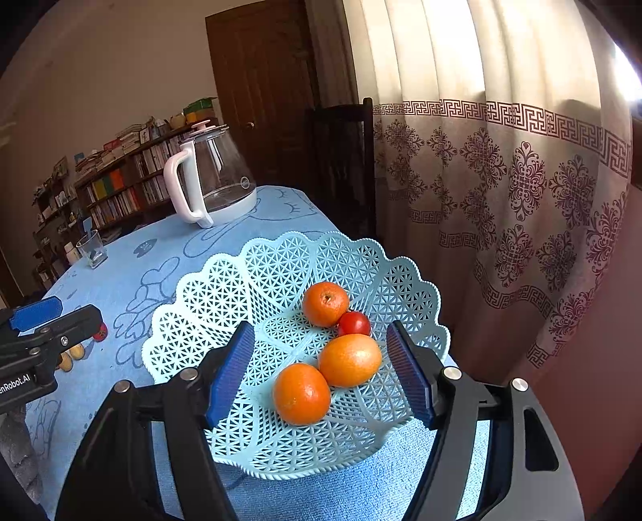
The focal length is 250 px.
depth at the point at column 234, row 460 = 86mm
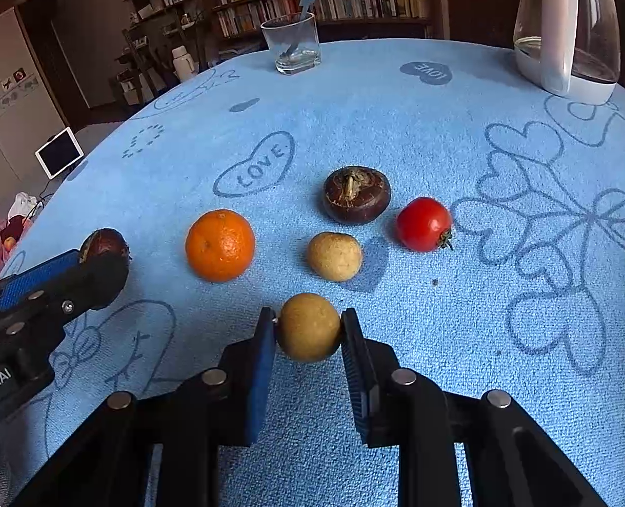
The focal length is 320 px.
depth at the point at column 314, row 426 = 119mm
